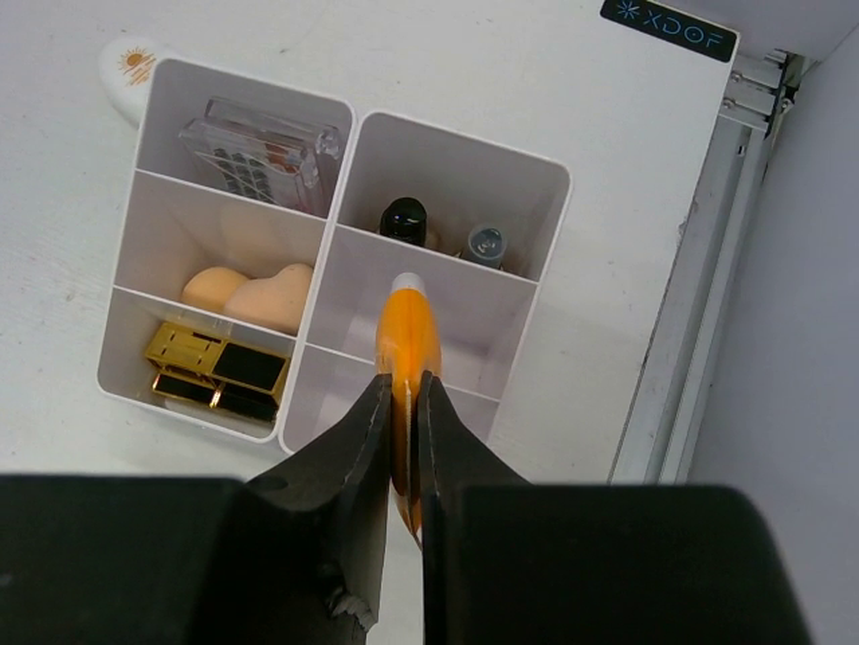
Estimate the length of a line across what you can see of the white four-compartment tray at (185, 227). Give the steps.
Physical size ~ 15.0 cm
Edge pixels: (280, 444), (367, 115)
Apparent size = sqrt((367 - 280)**2 + (444 - 115)**2) = 340 px
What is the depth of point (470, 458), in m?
0.09
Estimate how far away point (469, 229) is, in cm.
27.1
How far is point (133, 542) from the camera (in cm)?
3.1
